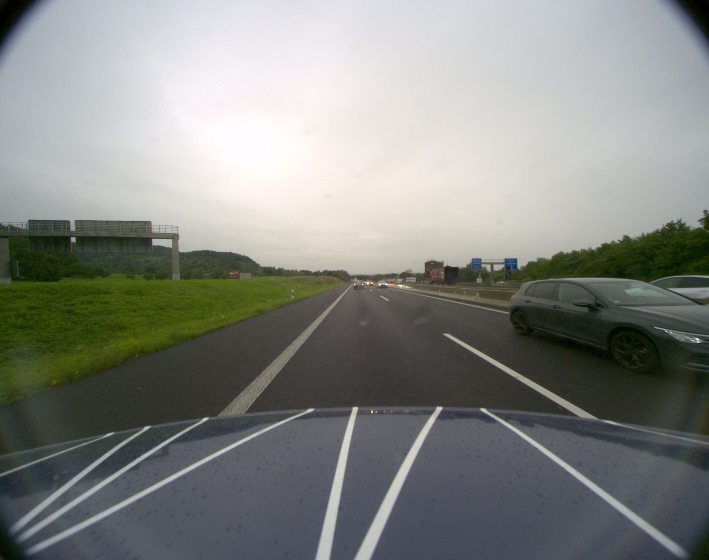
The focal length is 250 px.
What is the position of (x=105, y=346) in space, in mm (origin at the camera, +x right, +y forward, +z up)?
(-7882, 7834, -1987)

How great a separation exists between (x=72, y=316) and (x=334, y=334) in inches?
385

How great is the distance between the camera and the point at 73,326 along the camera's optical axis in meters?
8.47

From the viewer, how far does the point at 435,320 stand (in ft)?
32.5

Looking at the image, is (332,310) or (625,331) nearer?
(625,331)

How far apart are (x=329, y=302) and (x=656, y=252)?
64662 millimetres

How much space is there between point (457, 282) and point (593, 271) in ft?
147

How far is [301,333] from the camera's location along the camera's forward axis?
26.7 ft

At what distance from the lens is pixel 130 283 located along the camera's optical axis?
1723cm

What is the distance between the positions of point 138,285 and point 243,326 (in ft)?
40.3

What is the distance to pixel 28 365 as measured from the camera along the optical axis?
234 inches

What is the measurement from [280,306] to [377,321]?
28.5ft

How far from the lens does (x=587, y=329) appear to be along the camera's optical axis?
4576 millimetres

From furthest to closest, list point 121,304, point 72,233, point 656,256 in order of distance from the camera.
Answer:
point 656,256, point 72,233, point 121,304

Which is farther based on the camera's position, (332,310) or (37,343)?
(332,310)

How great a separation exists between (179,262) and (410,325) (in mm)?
34427

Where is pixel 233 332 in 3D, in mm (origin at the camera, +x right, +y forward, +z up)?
(-4221, 8575, -1718)

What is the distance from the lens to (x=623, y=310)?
16.1 feet

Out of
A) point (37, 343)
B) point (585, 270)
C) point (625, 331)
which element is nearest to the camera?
point (625, 331)

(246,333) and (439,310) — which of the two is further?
(439,310)

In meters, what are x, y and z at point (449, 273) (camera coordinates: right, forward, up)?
(15.89, 42.09, 1.55)

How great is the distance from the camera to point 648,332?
4.09 m

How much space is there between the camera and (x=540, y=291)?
6006 mm
